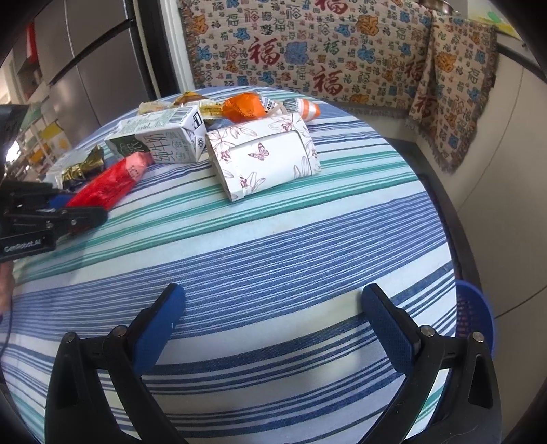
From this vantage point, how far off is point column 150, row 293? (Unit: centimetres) 11.6 cm
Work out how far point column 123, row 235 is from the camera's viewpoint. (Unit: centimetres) 14.6 cm
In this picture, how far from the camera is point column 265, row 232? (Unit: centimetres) 14.2 cm
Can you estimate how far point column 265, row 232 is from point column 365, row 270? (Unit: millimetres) 70 mm
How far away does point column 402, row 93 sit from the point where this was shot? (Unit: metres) 0.627 m
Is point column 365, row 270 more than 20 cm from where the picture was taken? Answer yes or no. no
